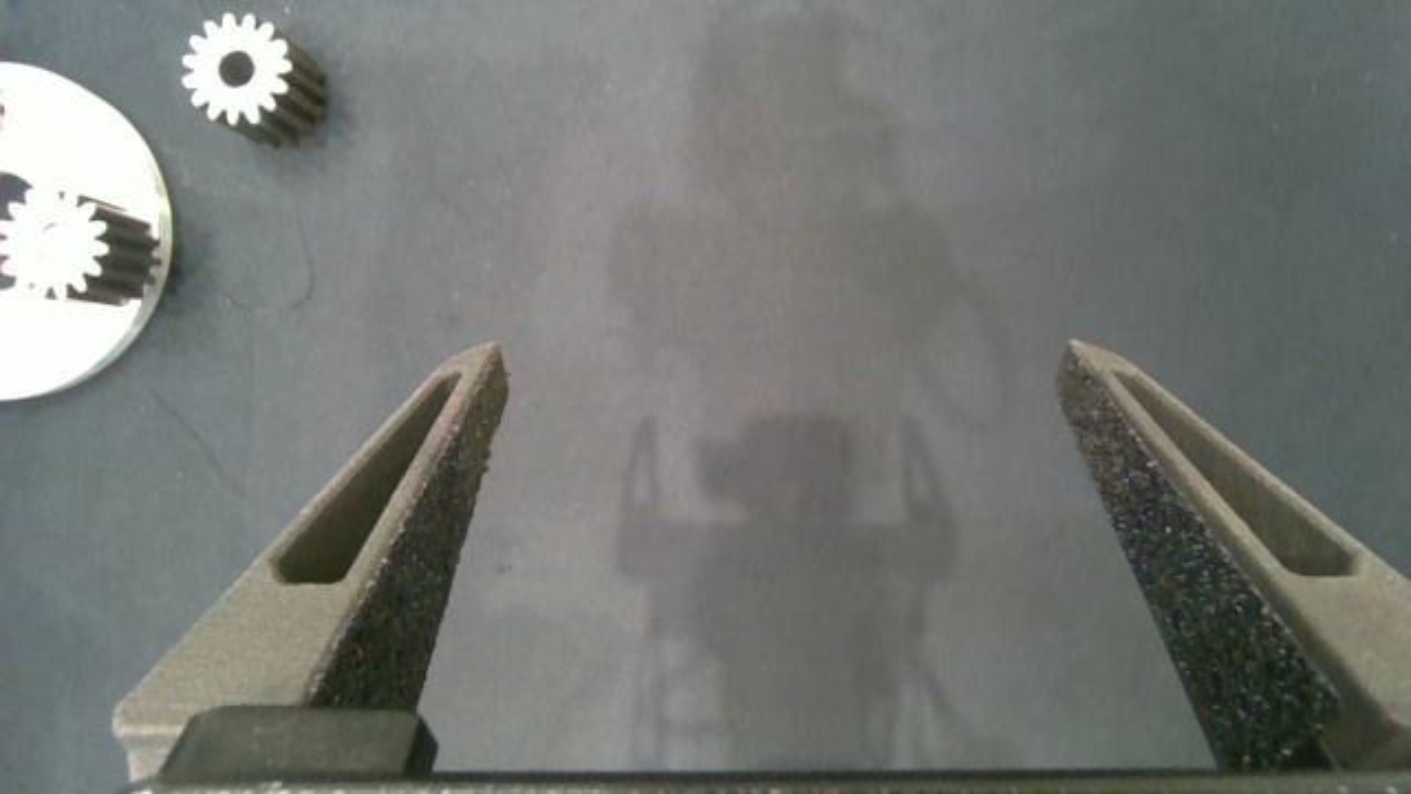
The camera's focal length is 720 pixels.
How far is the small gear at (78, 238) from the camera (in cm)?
26.8
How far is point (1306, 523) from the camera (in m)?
0.084
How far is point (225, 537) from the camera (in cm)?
29.4
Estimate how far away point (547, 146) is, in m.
0.291
